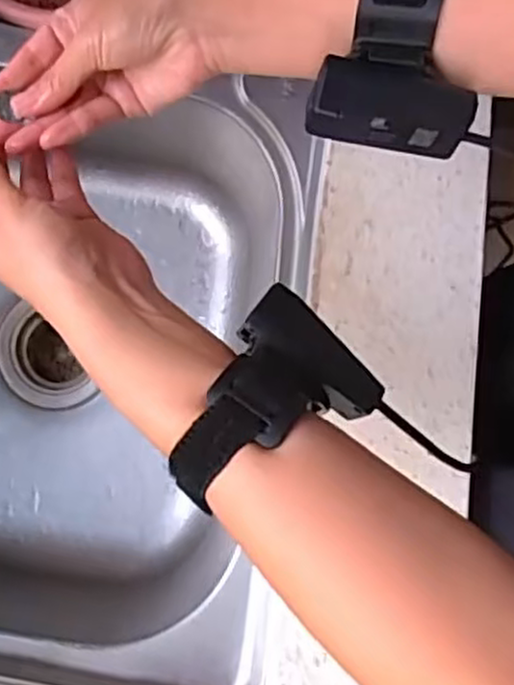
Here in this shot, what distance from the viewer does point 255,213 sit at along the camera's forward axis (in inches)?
24.03

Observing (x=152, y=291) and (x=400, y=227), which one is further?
(x=400, y=227)

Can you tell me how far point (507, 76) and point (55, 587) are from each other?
0.507 metres

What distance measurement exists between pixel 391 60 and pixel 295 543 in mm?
212

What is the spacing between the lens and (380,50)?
0.337 m

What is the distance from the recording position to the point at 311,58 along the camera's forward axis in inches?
14.02

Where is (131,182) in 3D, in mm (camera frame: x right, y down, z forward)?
(-121, -154, 680)

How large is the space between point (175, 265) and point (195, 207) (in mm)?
59

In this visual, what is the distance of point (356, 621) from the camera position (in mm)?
280

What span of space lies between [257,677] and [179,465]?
8.94 inches

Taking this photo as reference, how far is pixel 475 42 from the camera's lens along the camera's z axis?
33.0 centimetres

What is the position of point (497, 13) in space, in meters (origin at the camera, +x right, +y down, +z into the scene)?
(0.102, -0.142, 0.321)

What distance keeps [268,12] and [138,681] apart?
39.8cm

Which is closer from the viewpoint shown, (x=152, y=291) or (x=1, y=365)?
(x=152, y=291)

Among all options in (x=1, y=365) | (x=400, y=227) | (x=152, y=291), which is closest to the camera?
(x=152, y=291)

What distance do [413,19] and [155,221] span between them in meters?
0.404

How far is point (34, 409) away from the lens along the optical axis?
0.669 metres

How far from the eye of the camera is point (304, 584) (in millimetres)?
287

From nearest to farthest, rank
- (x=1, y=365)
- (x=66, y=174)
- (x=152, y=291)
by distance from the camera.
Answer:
(x=152, y=291)
(x=66, y=174)
(x=1, y=365)

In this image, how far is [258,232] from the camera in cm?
61.0

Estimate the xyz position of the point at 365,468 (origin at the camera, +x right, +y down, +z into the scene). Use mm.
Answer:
(40, 48, 312)

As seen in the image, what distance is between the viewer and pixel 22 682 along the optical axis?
0.457m
